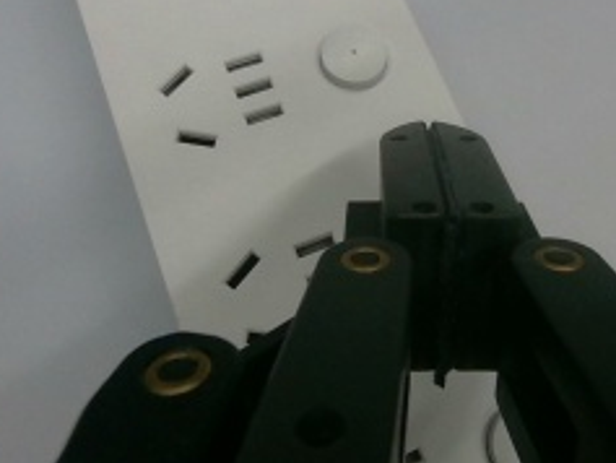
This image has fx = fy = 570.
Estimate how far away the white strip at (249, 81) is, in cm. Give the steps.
Physical span ≈ 6.8 cm
Opposite edges: (117, 123), (417, 29)
Apparent span = √((417 - 117)² + (123 - 29)²) = 314 px
Distance = focal length × physical span / apparent span = 570 × 6.8 / 314 = 12.3 cm
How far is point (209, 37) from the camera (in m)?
0.12
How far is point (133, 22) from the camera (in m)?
0.12
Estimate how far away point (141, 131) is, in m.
0.11
